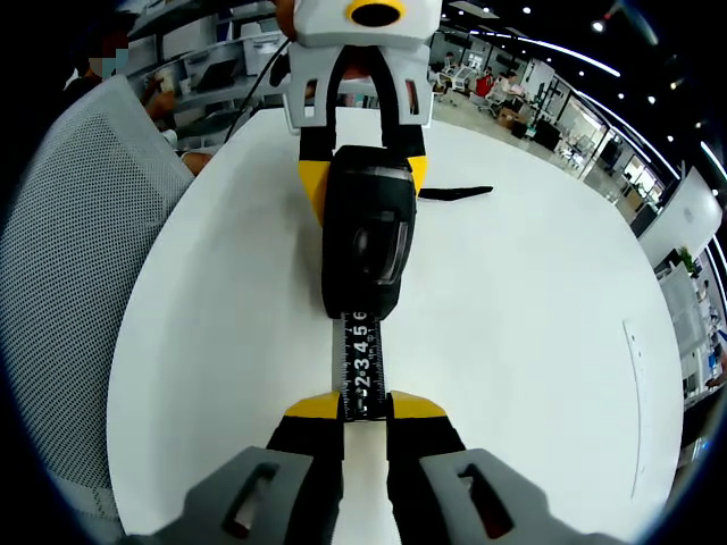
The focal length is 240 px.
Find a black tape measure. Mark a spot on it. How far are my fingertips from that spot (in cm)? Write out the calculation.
Where the fingertips would meet: pixel (373, 390), depth ≈ 12.5 cm
Black tape measure: pixel (361, 368), depth ≈ 12.0 cm
Forward = object depth − fingertip depth = 12.0 − 12.5 = -0.5 cm
Right of the fingertips ≈ -0.7 cm
Down from the fingertips ≈ -1.6 cm
Total distance = √(forward² + right² + down²) = √((-0.5)² + (-0.7)² + (-1.6)²) = 1.8 cm
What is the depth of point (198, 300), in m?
0.141
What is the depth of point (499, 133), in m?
2.599
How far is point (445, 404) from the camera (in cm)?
12.8
